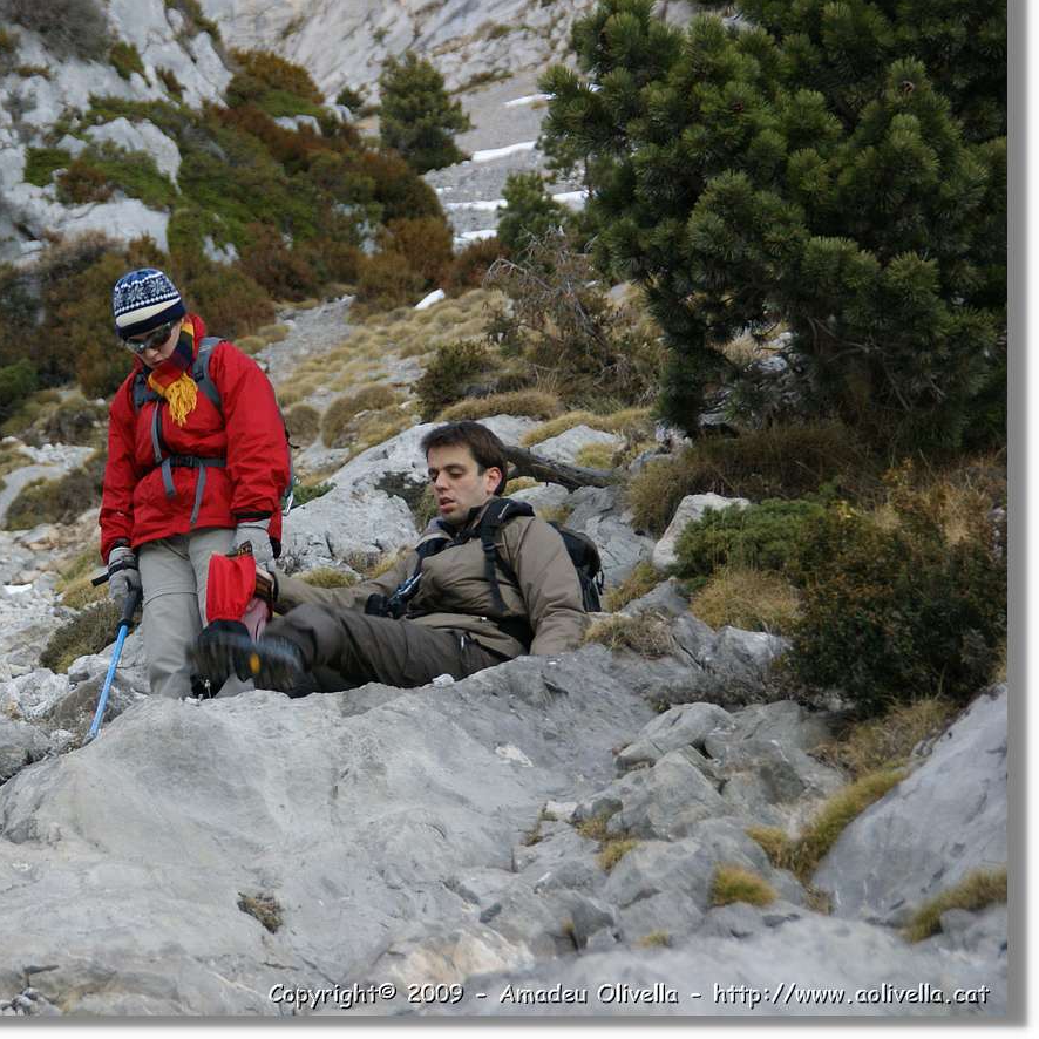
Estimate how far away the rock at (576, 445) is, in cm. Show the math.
Edges: (532, 452), (620, 435)
Actual span ≈ 27.5 cm
Span in pixels = √((620 − 532)² + (452 − 435)²) = 90 px
Focal length ≈ 6550 px
Distance from the camera = focal length × actual span ÷ span in pixels = 6550 × 27.5 ÷ 90 = 2001.4 cm
